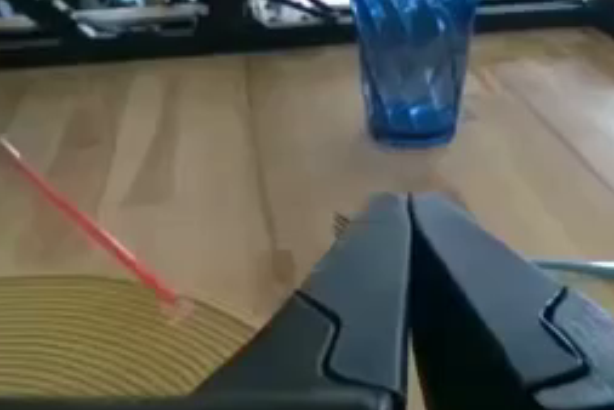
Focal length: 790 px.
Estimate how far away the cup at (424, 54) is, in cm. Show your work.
Actual size: about 7.1 cm
Edge pixels: (360, 54), (467, 54)
Size in pixels = 467 - 360 = 107 px
Distance from the camera = focal length * actual size / size in pixels = 790 * 7.1 / 107 = 52.4 cm
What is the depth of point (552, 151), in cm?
53.9
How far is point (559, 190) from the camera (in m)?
0.49
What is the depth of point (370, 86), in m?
0.55
